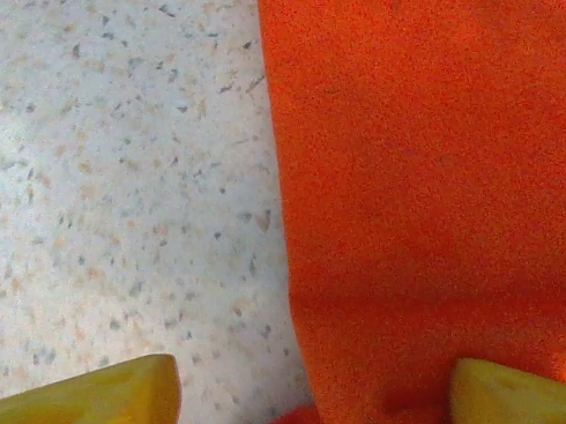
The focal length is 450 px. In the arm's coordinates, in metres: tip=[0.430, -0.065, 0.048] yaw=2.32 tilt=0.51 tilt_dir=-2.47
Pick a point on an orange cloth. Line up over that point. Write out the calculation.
Orange cloth: at (474, 90)
Where the gripper would land: (311, 375)
Offset right in the image ≈ 0.041 m
Offset up in the image ≈ 0.066 m
Image right, in the arm's axes = (cos(yaw), sin(yaw)) = (cos(2.32), sin(2.32)) = (-0.681, 0.732)
Image up, in the arm's axes = (-sin(yaw), cos(yaw)) = (-0.732, -0.681)
Move = offset right × image right + offset up × image up = 0.041 × (-0.681, 0.732) + 0.066 × (-0.732, -0.681) = (-0.076, -0.015) m
New position = tip + move = (0.430, -0.065) + (-0.076, -0.015) = (0.354, -0.080) m
Length of the move = √((-0.076)² + (-0.015)²) = 0.077 m
Lined up before moving (within 0.02 m)? 0.077 ≥ 0.02, so no
